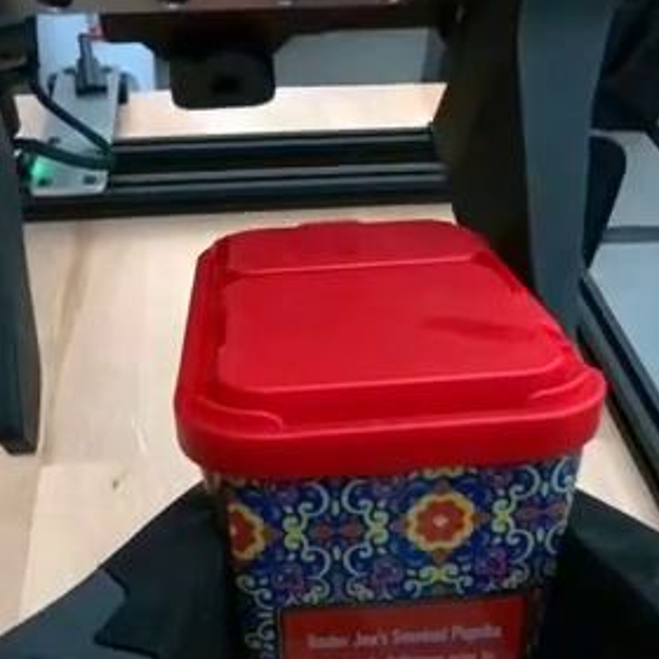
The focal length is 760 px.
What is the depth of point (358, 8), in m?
0.14
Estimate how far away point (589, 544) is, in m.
0.08
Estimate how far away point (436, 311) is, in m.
0.09
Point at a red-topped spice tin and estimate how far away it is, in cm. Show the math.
Position in the image: (389, 457)
Endpoints: (220, 507), (570, 507)
Apparent size = 570 − 220 = 350 px
Physical size ≈ 3.8 cm
Distance from the camera = focal length × physical size / apparent size = 760 × 3.8 / 350 = 8.3 cm
